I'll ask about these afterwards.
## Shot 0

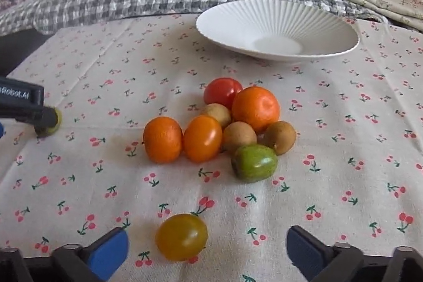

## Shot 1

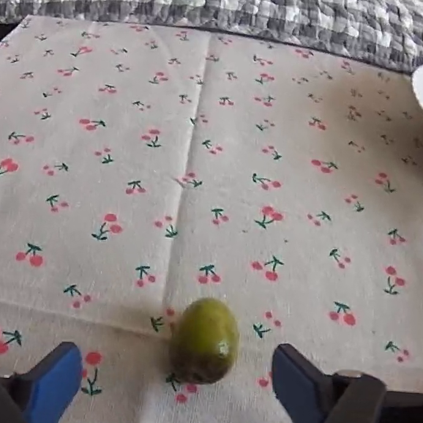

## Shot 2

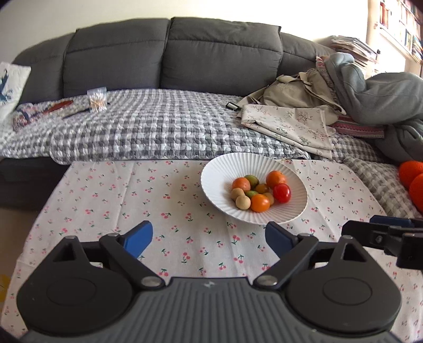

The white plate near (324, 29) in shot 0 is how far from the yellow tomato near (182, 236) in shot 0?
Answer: about 35.4 centimeters
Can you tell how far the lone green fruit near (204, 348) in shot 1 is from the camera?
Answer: about 17.0 centimeters
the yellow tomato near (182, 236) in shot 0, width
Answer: about 3.3 centimeters
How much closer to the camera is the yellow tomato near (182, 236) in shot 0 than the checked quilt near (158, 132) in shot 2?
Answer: 31.8 centimeters
